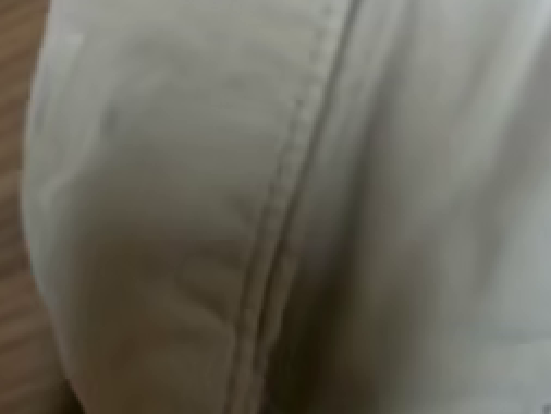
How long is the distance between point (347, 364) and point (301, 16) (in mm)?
51

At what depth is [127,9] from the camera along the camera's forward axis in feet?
0.351

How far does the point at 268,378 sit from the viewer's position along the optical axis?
102 millimetres

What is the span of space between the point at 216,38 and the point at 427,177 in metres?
0.037

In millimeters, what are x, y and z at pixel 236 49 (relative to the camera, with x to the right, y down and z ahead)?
(-6, -23, 106)

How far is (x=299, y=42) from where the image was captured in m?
0.105

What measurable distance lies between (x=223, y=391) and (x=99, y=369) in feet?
0.061

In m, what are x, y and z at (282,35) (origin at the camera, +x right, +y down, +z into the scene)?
(0.001, -0.025, 0.106)

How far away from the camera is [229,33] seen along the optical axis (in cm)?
10.6

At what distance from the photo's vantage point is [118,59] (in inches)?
4.19

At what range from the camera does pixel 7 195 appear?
0.106m

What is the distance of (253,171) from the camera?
10.4 cm

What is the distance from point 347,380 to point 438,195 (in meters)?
0.029

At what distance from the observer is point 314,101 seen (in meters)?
0.105

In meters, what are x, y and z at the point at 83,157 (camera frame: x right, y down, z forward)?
(-0.029, -0.008, 0.105)

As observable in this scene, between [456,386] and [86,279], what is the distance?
0.055 m

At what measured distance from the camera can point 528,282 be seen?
0.104 metres
